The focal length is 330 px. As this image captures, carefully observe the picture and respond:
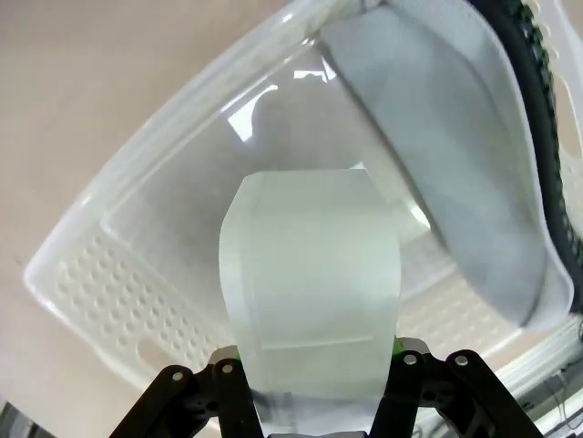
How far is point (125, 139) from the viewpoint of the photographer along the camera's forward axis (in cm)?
17.8

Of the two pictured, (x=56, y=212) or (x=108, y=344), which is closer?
(x=108, y=344)

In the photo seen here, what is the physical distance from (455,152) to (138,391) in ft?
1.156

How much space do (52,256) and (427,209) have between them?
0.761ft

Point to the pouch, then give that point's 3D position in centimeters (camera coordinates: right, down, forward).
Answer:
(455, 164), at (7.5, -2.7, 13.6)

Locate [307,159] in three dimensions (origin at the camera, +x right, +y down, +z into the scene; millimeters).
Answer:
(9, -37, 189)

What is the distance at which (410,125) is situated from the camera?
143 mm

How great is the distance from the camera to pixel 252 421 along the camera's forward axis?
79 millimetres

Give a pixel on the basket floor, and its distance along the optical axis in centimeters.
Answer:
[119,284], 19.2 centimeters

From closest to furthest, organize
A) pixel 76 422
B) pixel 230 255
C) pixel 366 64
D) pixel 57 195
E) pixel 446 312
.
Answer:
pixel 230 255 < pixel 366 64 < pixel 57 195 < pixel 446 312 < pixel 76 422

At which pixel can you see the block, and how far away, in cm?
(310, 284), 7.6 cm

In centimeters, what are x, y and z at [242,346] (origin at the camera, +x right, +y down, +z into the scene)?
(-1.3, 3.2, 8.3)

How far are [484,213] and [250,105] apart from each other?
0.439 feet

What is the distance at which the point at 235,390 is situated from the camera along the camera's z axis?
91mm

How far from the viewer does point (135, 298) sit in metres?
0.197

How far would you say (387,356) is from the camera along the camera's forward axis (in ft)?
0.283

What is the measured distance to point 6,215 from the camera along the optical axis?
196 millimetres

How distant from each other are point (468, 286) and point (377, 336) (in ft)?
0.661

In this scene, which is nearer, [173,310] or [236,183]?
[236,183]

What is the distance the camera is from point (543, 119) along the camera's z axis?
79 mm
